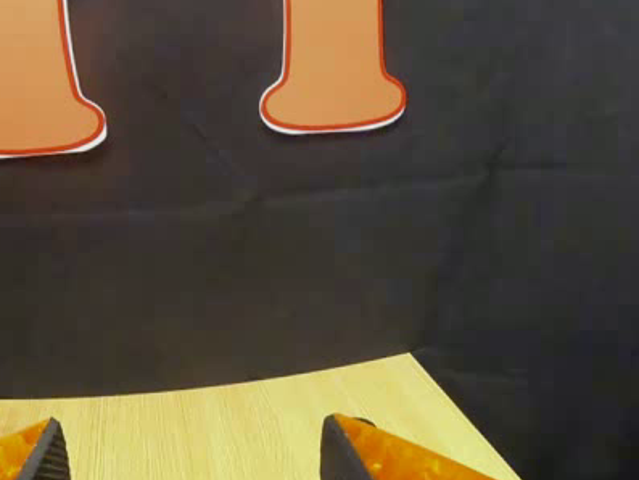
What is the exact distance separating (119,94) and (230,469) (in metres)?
0.471

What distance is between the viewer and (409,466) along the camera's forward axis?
12.1 cm

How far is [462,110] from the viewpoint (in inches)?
22.39

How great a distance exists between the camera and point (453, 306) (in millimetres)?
717

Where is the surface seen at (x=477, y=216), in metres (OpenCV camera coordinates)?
(0.208, -0.031, 0.649)

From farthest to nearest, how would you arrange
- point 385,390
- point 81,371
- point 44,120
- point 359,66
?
point 385,390, point 81,371, point 359,66, point 44,120

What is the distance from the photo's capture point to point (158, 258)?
0.546 meters

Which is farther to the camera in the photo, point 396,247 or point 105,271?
point 396,247

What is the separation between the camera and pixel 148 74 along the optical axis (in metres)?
0.444

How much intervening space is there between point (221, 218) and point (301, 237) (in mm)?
99

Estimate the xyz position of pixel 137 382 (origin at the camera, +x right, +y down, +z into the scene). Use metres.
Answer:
(-0.232, 0.221, 0.630)

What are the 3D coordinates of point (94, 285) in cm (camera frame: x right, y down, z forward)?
(-25.2, 6.3, 54.0)

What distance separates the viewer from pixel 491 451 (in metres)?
0.560

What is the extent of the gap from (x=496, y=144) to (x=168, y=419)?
561 mm

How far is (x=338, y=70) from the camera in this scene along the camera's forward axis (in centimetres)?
50.1

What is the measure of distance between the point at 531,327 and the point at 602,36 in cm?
46.7

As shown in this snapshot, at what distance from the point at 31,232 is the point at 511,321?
652 mm

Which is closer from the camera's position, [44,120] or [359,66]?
[44,120]

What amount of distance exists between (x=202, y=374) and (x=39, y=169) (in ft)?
1.215

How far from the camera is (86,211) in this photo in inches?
19.37

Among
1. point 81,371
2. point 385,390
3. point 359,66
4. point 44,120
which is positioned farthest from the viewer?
point 385,390

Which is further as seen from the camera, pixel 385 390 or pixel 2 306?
pixel 385 390

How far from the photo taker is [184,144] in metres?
0.490
